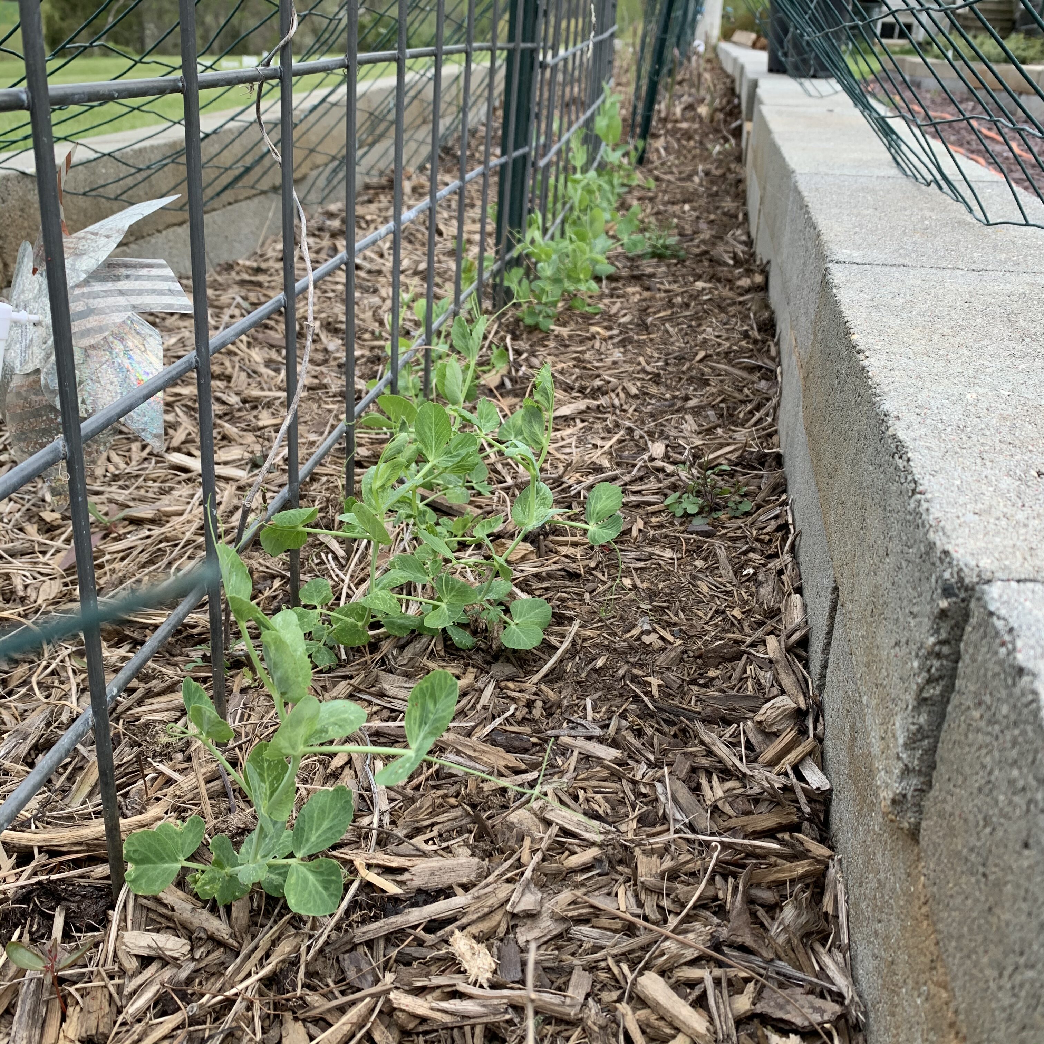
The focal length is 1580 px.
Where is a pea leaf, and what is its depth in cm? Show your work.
Location: (423, 723)
Edges: (389, 785), (448, 671)
Span in the image = sqrt((448 - 389)^2 + (785 - 671)^2) = 128 px
Real span ≈ 4.5 cm
Depth = focal length * real span / span in the image = 1580 * 4.5 / 128 = 55.5 cm
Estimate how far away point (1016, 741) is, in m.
0.450
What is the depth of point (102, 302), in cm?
65.5
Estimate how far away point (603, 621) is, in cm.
75.4
